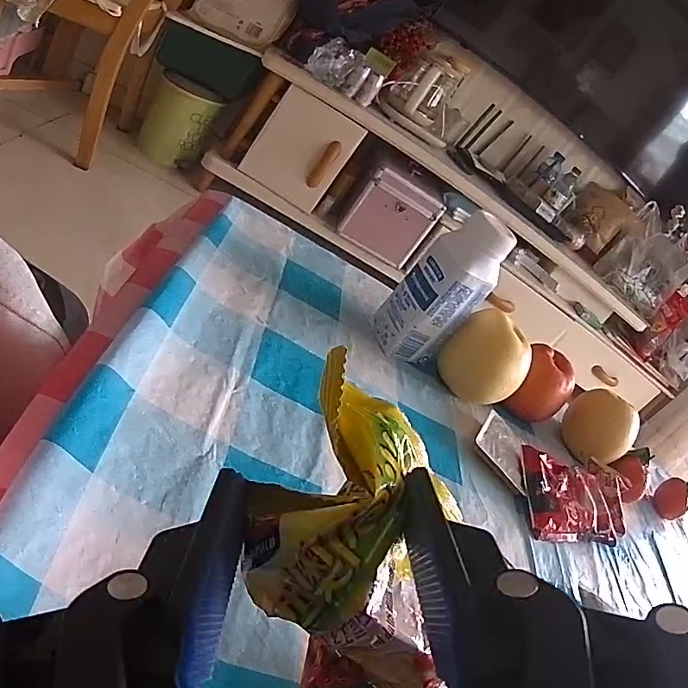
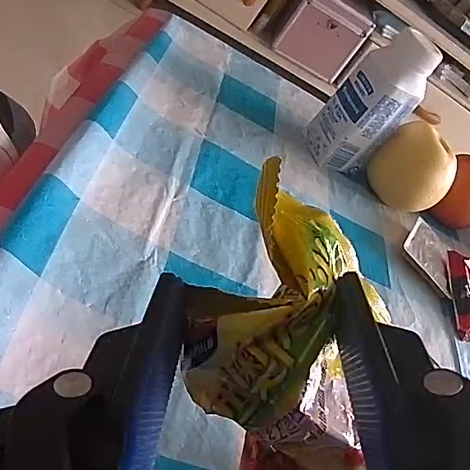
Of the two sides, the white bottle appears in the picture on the right.
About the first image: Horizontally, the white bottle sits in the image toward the right.
